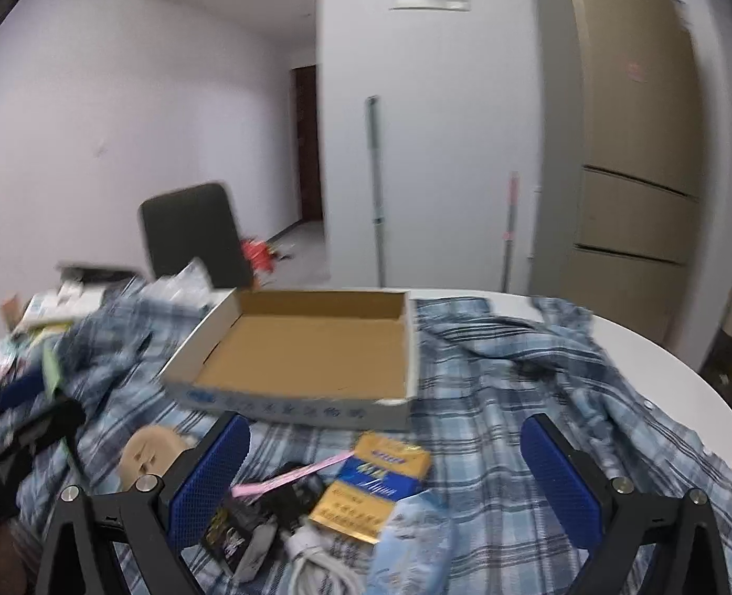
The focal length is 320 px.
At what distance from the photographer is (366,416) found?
0.248 meters

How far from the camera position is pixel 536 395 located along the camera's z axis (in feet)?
0.913

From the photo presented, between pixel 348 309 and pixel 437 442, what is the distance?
8.50 inches

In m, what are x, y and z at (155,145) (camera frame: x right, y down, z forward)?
(-1.412, -1.037, 1.642)

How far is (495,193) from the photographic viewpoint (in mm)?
1263

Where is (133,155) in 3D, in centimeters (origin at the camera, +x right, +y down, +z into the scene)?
(-144.6, -90.5, 146.9)

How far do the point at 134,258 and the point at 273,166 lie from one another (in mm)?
2161

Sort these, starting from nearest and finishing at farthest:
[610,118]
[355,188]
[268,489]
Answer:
[268,489], [610,118], [355,188]

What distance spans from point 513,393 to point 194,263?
0.541 metres

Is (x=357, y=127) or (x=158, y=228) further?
(x=357, y=127)

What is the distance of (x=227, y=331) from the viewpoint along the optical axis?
396 mm

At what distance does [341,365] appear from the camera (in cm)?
33.6

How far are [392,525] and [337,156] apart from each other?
1405mm

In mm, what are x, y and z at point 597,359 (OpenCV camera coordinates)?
(215, 54, 239)

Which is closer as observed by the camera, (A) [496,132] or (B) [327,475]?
(B) [327,475]

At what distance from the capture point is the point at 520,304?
46.2 centimetres

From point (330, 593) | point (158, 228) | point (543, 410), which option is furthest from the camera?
point (158, 228)

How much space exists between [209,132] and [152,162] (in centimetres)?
71.4

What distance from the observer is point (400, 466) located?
20.3 cm

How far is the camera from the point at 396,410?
240 mm

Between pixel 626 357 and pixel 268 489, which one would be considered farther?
pixel 626 357

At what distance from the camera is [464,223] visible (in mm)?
1346

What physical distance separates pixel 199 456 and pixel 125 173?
2.126 metres
